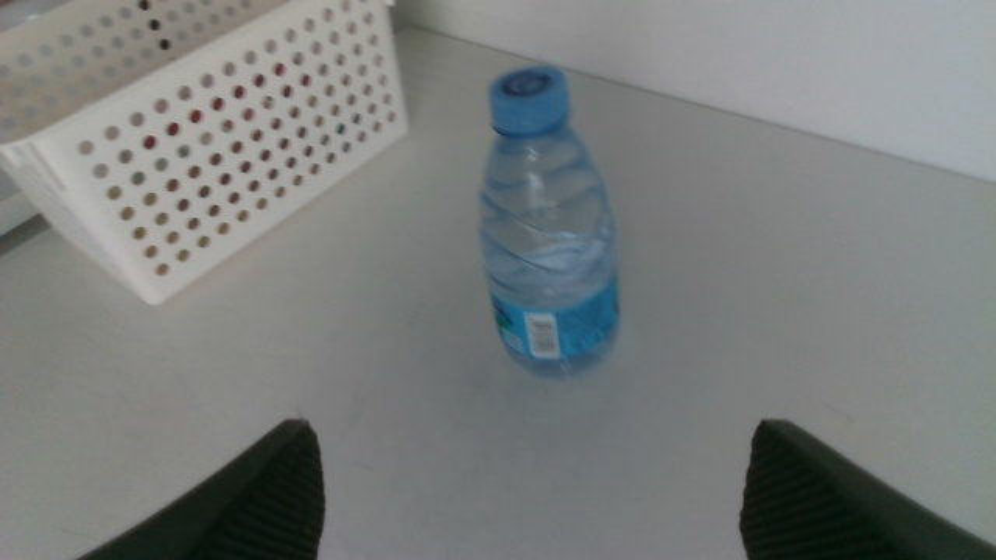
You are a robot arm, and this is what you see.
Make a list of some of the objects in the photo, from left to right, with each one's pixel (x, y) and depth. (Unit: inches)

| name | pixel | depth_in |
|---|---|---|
| white plastic basket | [161, 139] | 16.5 |
| blue plastic water bottle | [547, 229] | 12.0 |

